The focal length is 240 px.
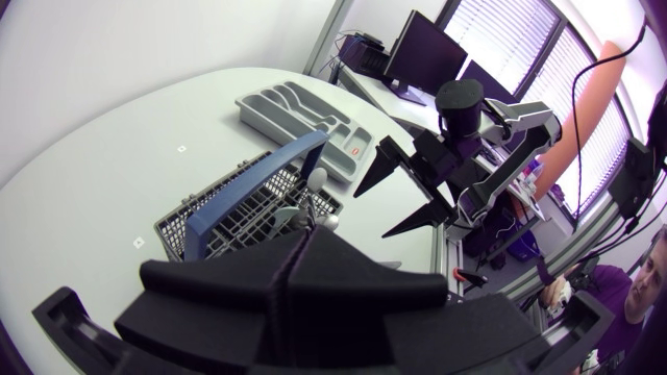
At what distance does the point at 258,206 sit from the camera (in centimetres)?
29.0

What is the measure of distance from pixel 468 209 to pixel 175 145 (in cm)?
69.0

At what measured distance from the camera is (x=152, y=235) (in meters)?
0.294

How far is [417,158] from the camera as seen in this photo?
302 mm

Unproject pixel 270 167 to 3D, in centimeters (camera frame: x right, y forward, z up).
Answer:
(-4.8, 20.8, 0.3)

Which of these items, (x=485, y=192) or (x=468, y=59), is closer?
(x=485, y=192)

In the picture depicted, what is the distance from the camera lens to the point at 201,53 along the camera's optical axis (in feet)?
2.136

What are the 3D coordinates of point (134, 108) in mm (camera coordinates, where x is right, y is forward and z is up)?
(-491, 455, 159)

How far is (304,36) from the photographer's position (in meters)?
1.226

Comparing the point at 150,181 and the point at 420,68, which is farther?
the point at 420,68

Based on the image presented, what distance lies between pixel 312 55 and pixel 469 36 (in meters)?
1.968

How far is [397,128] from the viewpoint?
3.290 feet

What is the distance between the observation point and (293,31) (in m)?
1.086

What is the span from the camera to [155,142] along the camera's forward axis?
0.421 meters

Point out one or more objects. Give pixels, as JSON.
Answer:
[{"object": "grey drawer organizer", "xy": [297, 109]}]

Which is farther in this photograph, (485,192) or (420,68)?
(420,68)

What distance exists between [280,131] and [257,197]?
27.2 cm

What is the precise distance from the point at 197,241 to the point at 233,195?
4.7cm
